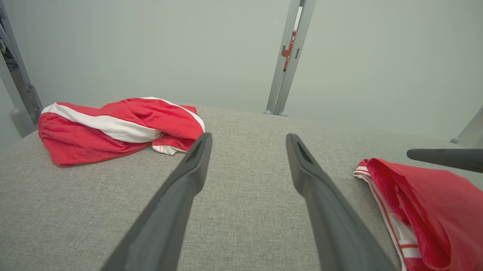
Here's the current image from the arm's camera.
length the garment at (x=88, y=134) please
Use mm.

227

